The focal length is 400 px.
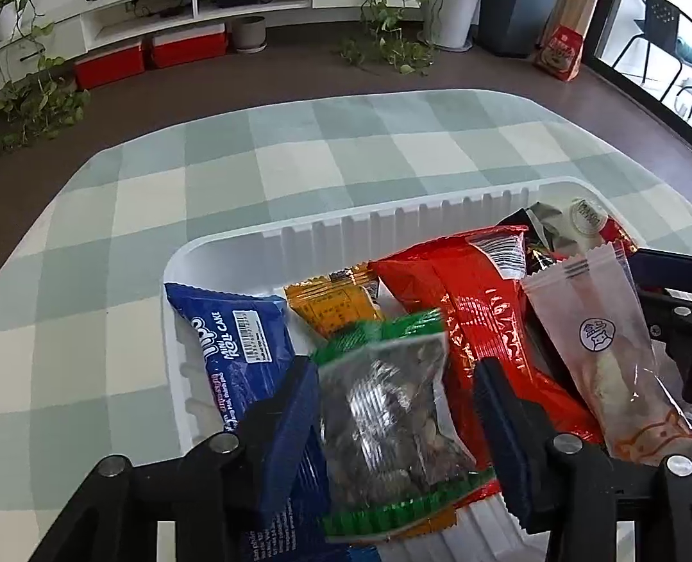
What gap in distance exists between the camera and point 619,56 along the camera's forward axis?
6.029 ft

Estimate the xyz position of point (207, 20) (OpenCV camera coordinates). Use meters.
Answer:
(-0.634, -1.102, 1.361)

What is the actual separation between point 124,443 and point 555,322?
19.8 centimetres

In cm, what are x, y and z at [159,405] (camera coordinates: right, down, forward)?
(-8.9, 5.8, 16.5)

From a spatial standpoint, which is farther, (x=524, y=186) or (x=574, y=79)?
(x=574, y=79)

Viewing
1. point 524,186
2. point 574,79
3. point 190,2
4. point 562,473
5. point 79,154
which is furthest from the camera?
point 574,79

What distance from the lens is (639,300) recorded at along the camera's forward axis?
12.9cm

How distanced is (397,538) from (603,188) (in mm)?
310

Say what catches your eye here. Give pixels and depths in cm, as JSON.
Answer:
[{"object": "glossy red crinkled bag", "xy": [471, 304], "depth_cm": 15.0}, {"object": "dark blue roll-cake wrapper", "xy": [227, 342], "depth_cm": 14.5}]

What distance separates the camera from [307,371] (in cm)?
10.9

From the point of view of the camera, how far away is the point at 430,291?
0.521ft

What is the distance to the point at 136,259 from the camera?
0.704 feet

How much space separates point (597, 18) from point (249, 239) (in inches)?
106.31

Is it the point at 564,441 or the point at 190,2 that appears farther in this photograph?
the point at 190,2

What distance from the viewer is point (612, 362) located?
0.133 metres

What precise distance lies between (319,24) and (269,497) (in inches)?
84.83

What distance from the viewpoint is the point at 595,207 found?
7.72 inches

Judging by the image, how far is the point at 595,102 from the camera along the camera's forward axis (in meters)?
1.567
